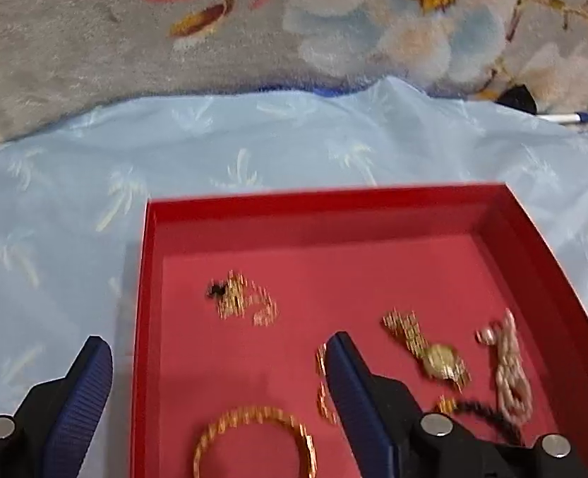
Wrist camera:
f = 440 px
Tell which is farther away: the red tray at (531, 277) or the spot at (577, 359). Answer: The red tray at (531, 277).
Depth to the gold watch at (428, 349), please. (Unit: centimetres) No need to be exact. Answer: Approx. 24 centimetres.
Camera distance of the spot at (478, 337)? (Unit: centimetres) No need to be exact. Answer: Approx. 25 centimetres.
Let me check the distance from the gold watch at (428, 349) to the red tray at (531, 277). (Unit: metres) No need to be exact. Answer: Approx. 0.09 metres.
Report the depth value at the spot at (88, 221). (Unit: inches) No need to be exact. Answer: Approx. 11 inches.
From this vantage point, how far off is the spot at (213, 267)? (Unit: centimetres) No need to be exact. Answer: Approx. 27 centimetres.
